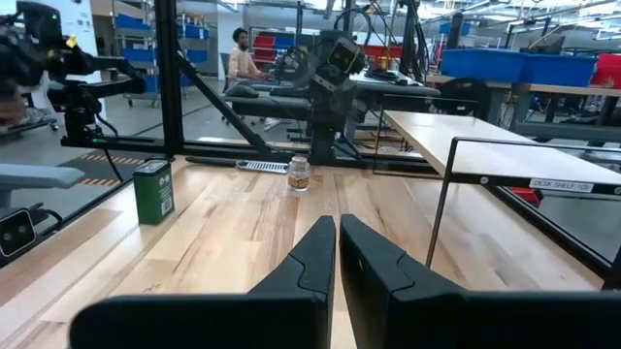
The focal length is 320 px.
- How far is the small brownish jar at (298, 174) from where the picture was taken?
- It's about 0.601 m away.
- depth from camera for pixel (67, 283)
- It's about 0.333 m away.
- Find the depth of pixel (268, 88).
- The camera is 1.330 m from pixel (268, 88).
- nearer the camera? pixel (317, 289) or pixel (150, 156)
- Pixel (317, 289) is closer.
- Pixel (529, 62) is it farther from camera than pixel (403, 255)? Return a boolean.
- true
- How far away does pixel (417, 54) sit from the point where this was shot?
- It's roughly 1.408 m from the lens.
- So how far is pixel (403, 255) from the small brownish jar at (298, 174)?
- About 0.529 m apart.
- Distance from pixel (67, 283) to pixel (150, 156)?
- Around 0.456 m, point to point.
